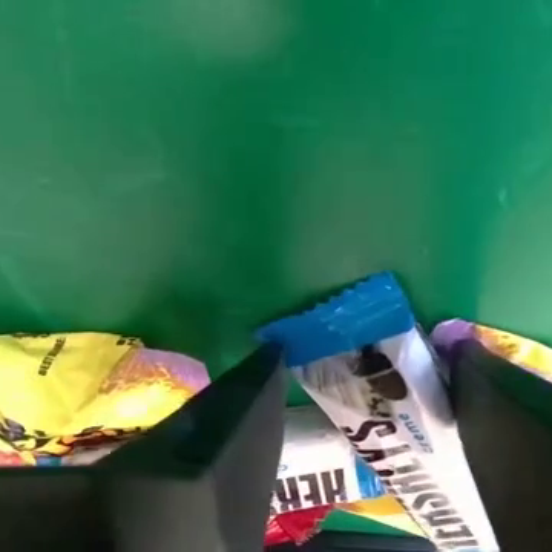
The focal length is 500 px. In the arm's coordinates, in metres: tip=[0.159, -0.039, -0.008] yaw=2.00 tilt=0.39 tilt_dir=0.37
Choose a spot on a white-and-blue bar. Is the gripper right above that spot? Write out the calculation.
White-and-blue bar: pixel (374, 382)
Where the gripper would land: (378, 363)
Offset right in the image ≈ -0.001 m
Offset up in the image ≈ 0.009 m (as if seen from straight overhead; perspective puts the point's pixel below the landing spot)
Image right, in the arm's axes = (cos(yaw), sin(yaw)) = (cos(2.00), sin(2.00)) = (-0.416, 0.909)
Image up, in the arm's axes = (-sin(yaw), cos(yaw)) = (-0.909, -0.416)
Move = offset right × image right + offset up × image up = -0.001 × (-0.416, 0.909) + 0.009 × (-0.909, -0.416) = (-0.008, -0.005) m
Goal = tip + move = (0.159, -0.039) + (-0.008, -0.005) = (0.151, -0.044) m
Distance to move = √((-0.008)² + (-0.005)²) = 0.009 m
Lined up (within 0.02 m)? 0.009 < 0.02, so yes
